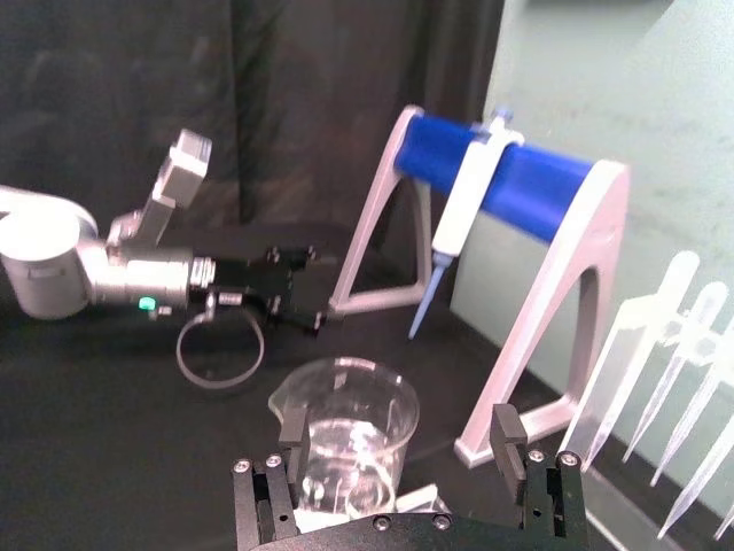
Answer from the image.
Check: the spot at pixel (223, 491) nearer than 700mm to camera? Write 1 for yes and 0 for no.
1
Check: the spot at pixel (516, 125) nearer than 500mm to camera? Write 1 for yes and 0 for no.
0
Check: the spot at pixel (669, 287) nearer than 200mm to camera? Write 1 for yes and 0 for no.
0
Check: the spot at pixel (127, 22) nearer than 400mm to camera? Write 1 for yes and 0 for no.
0
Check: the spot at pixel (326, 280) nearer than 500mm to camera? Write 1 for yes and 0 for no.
0
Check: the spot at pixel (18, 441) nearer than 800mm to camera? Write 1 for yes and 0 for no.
1
